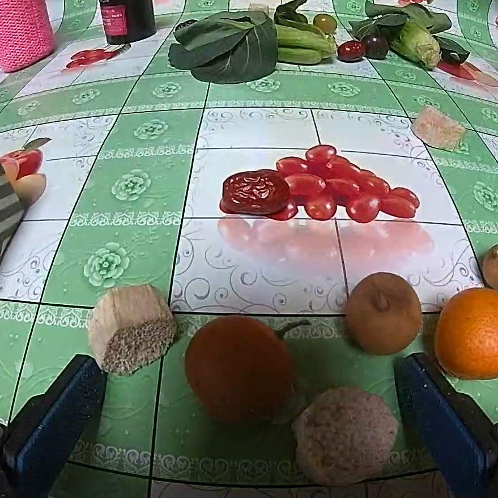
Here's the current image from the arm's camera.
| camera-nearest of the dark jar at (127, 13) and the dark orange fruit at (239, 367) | dark orange fruit |
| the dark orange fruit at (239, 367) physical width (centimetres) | 2.9 |
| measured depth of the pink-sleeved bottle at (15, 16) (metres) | 0.242 |
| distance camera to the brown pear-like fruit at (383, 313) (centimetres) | 10.0 |
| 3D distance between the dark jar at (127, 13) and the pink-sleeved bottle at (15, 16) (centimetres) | 13.2 |
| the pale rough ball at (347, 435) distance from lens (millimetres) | 81 |
